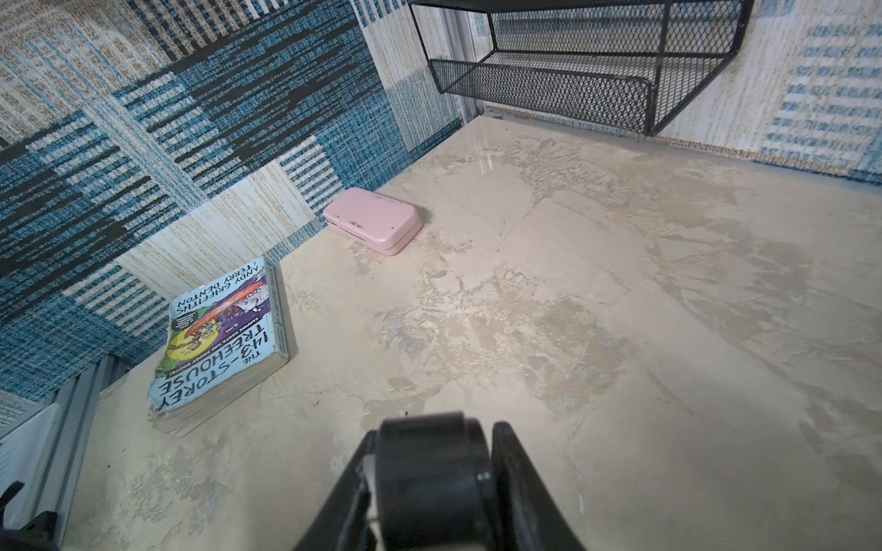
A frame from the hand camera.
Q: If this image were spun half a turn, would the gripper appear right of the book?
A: No.
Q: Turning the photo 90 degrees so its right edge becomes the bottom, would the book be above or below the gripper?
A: Above.
